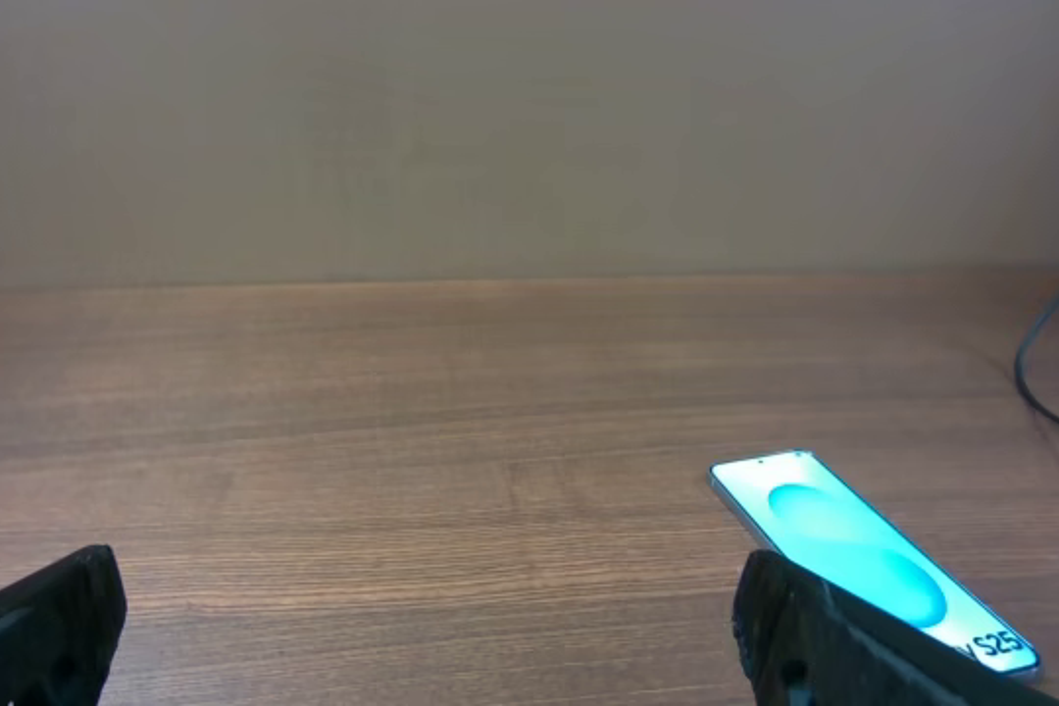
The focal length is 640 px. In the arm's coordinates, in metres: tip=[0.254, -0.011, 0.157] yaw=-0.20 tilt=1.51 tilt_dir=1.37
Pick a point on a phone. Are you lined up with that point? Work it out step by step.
Phone: pixel (795, 503)
Where the gripper would land, going straight down: below the image
Error right in the image ≈ 0.193 m
Error up in the image ≈ 0.194 m
Image right, in the arm's axes = (cos(yaw), sin(yaw)) = (cos(-0.20), sin(-0.20)) = (0.980, -0.199)
Image up, in the arm's axes = (-sin(yaw), cos(yaw)) = (0.199, 0.980)
Move = error right * image right + error up * image up = 0.193 * (0.980, -0.199) + 0.194 * (0.199, 0.980) = (0.228, 0.152) m
Goal = tip + move = (0.254, -0.011) + (0.228, 0.152) = (0.482, 0.141) m
Length of the move = sqrt(0.228^2 + 0.152^2) = 0.274 m
Lined up (within 0.02 m)? 0.274 >= 0.02, so no
